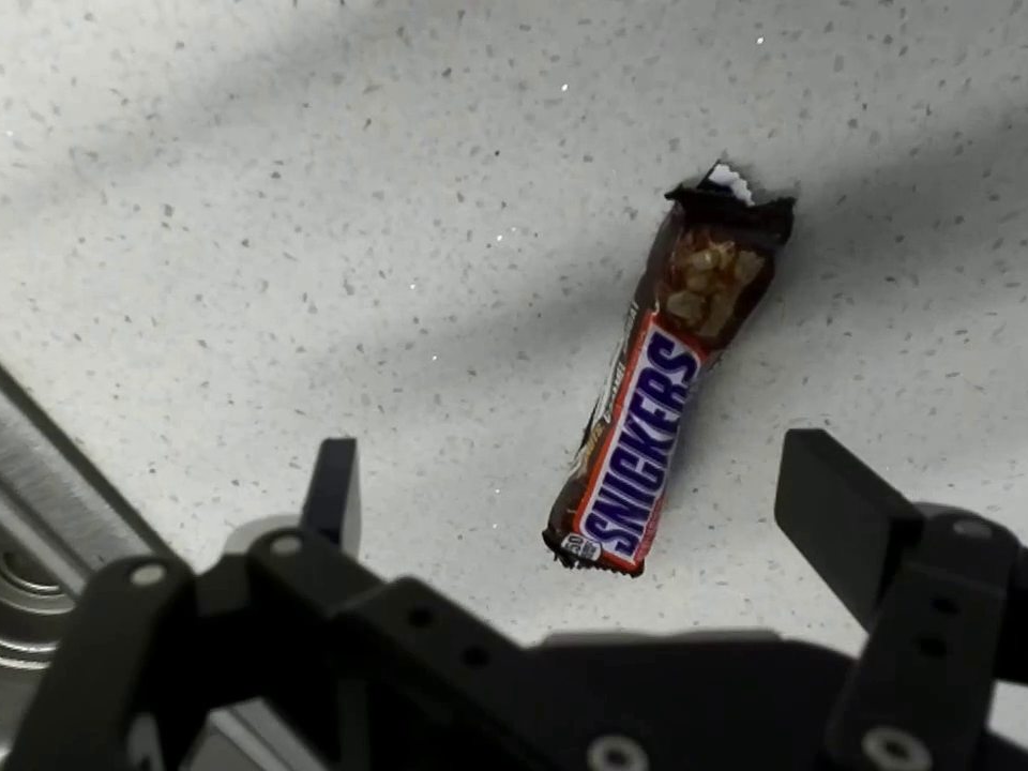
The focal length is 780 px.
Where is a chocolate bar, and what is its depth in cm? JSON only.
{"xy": [722, 233], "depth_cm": 19.8}
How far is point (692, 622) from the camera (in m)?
0.30
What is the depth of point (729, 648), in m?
0.09
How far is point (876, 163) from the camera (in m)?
0.20
